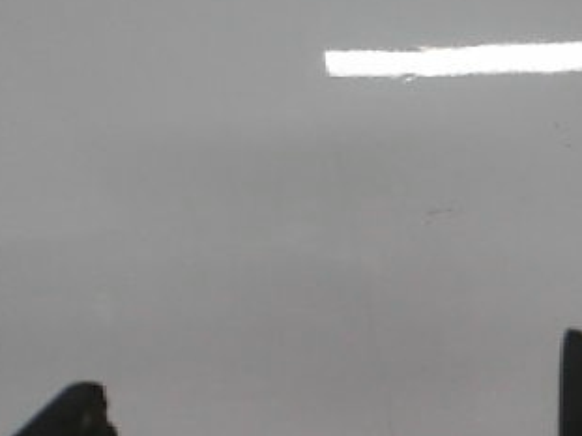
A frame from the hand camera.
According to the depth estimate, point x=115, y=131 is 0.36 meters from the camera.
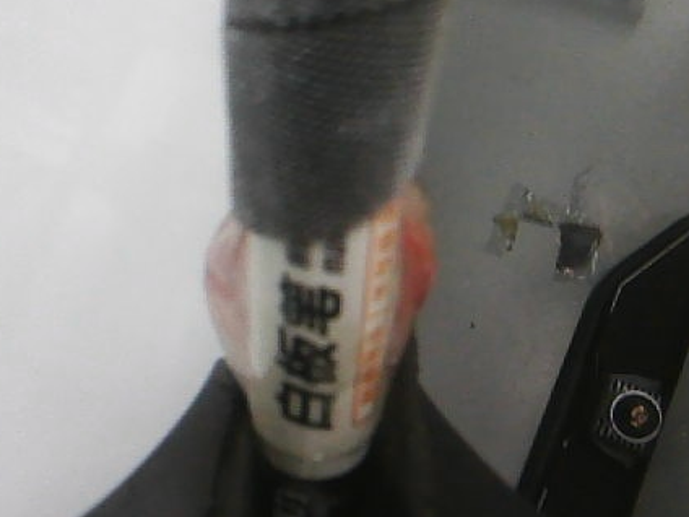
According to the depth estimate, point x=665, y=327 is 0.89 meters from the camera.
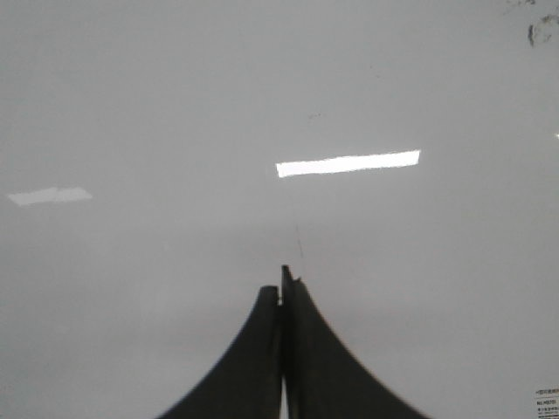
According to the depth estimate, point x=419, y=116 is 0.30 meters from the camera.
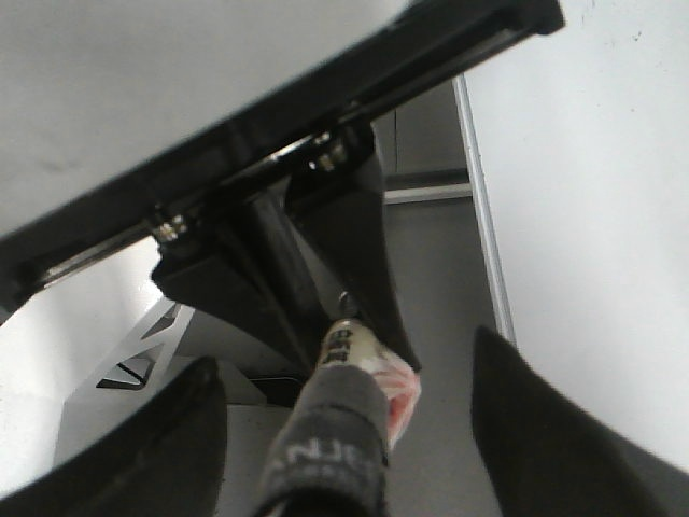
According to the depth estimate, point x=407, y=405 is 0.14 meters from the camera.
